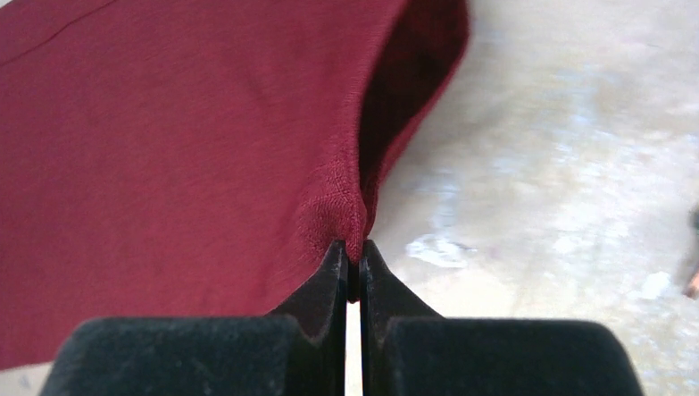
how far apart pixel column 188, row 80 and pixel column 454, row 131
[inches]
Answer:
6.5 inches.
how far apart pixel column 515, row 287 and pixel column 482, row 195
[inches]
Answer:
2.2 inches.
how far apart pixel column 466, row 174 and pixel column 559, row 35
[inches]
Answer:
3.1 inches.
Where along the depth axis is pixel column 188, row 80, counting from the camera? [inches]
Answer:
9.6 inches.
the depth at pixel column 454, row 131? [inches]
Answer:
8.0 inches.
